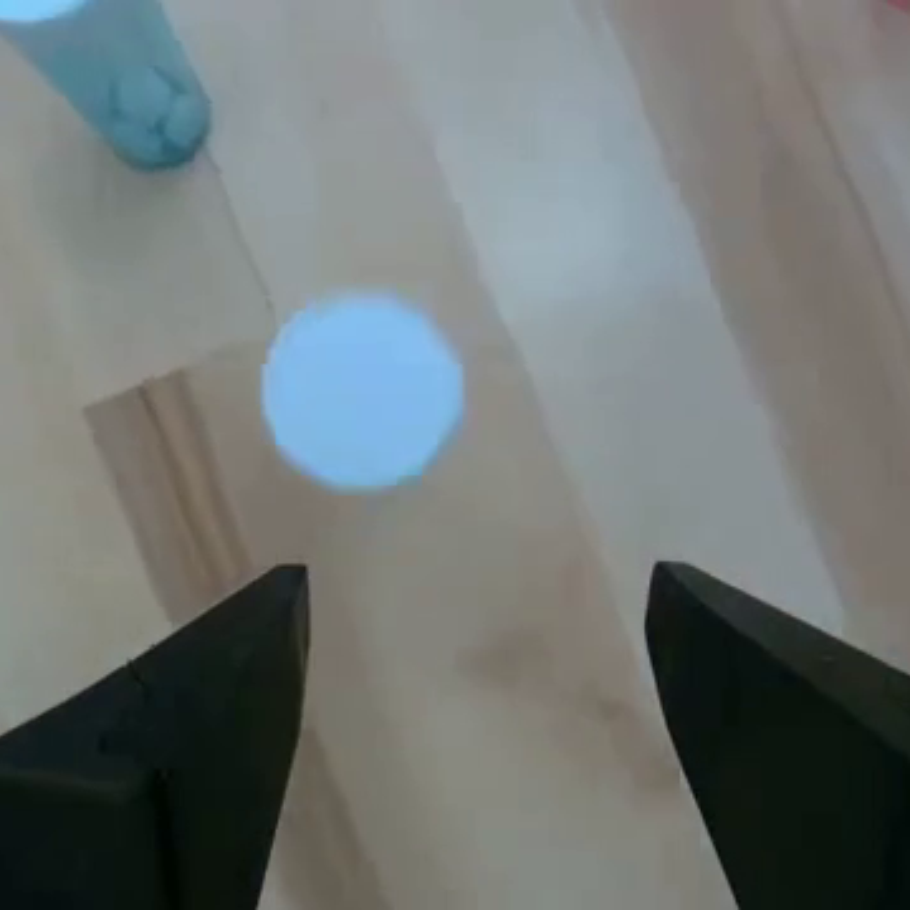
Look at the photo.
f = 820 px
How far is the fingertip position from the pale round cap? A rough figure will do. 0.03 m
